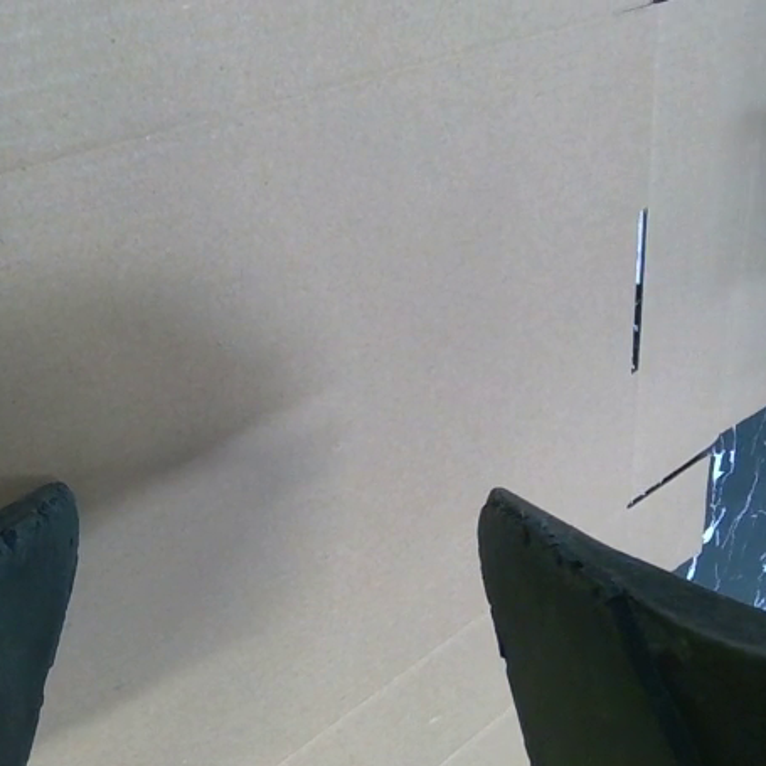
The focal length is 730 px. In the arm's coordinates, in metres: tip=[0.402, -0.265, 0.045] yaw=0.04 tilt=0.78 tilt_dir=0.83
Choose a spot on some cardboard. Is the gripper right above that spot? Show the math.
Cardboard: pixel (197, 268)
Spot straight below the gripper: (214, 457)
Gap right in the picture ≈ -0.003 m
Gap up in the picture ≈ 0.044 m
Picture right, in the arm's axes = (cos(yaw), sin(yaw)) = (cos(0.04), sin(0.04)) = (0.999, 0.040)
Picture up, in the arm's axes = (-sin(yaw), cos(yaw)) = (-0.040, 0.999)
Move = gap right × picture right + gap up × picture up = -0.003 × (0.999, 0.040) + 0.044 × (-0.040, 0.999) = (-0.005, 0.044) m
Target = tip + move = (0.402, -0.265) + (-0.005, 0.044) = (0.397, -0.221) m
Distance to move = √((-0.005)² + 0.044²) = 0.044 m
Lined up (within 0.02 m)? 0.044 ≥ 0.02, so no
